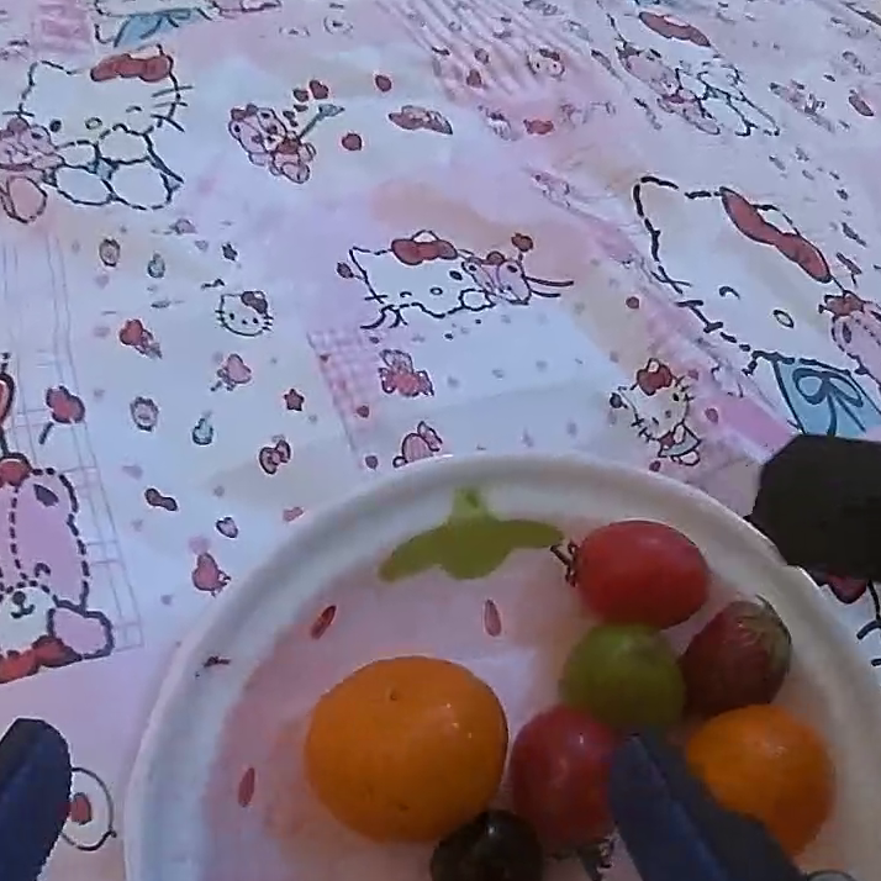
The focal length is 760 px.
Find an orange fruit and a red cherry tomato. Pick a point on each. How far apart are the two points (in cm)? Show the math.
Orange fruit: at (405, 747), depth ≈ 15.3 cm
Red cherry tomato: at (644, 574), depth ≈ 18.1 cm
Offset across the image ≈ 7.2 cm
Depth offset = 18.1 − 15.3 = 2.8 cm
Total distance = √(offset across the image² + depth offset²) = √(7.2² + 2.8²) = 7.7 cm
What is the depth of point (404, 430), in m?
0.212
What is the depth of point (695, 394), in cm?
21.7
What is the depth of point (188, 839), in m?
0.151
